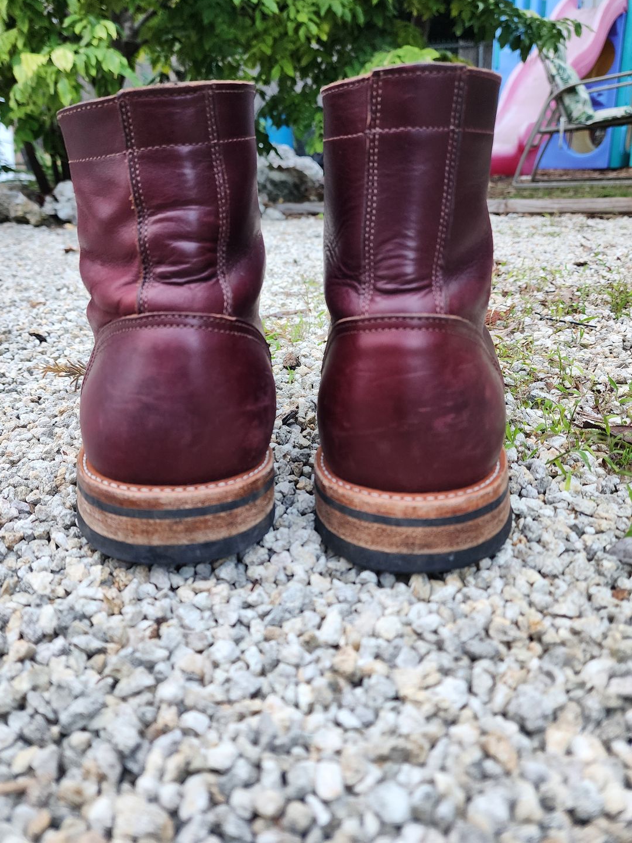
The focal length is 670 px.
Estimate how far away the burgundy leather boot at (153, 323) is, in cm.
24.9
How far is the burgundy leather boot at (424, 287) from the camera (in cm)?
24.6
